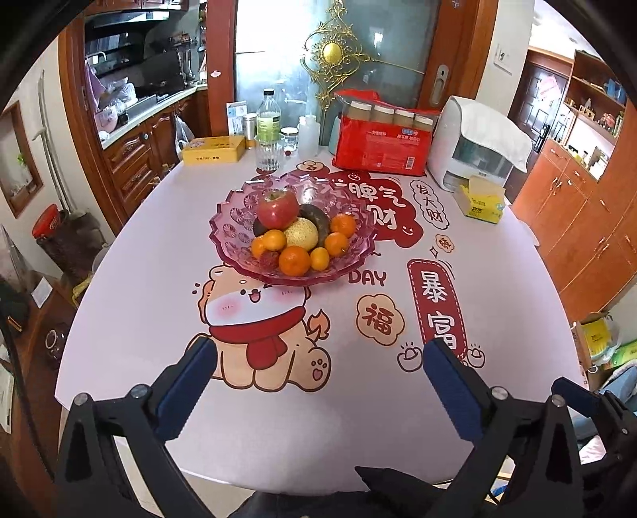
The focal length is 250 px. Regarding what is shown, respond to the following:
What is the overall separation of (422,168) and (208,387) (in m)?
0.767

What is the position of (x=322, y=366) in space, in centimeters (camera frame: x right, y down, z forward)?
(0.8, 13.1, 31.7)

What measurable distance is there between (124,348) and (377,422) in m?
0.393

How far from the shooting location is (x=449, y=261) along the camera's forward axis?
0.467 metres

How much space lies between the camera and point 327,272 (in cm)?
36.3

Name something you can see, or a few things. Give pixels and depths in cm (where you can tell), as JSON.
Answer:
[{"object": "drinking glass", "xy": [270, 154]}, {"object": "white appliance", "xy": [474, 148], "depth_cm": 52.2}, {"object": "pale yellow pear", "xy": [301, 235], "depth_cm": 36.8}, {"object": "pink glass fruit bowl", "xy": [231, 223]}, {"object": "yellow box", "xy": [213, 150], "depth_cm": 59.9}, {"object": "small red fruit", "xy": [269, 260], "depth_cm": 35.5}]

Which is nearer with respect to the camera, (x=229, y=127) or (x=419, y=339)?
(x=419, y=339)

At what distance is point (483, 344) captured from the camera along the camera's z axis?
352mm

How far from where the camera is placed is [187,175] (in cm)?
58.1

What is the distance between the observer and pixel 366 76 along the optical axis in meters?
0.572

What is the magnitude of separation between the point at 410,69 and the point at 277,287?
757mm

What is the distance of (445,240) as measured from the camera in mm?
509

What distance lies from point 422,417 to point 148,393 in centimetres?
33.9

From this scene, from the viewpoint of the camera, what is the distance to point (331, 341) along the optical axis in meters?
0.341

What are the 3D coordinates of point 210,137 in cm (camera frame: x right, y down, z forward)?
(-33.9, -42.2, 64.4)

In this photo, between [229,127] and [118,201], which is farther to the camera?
[118,201]

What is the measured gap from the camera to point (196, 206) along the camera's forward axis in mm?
502

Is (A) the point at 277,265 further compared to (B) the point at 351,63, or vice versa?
(B) the point at 351,63
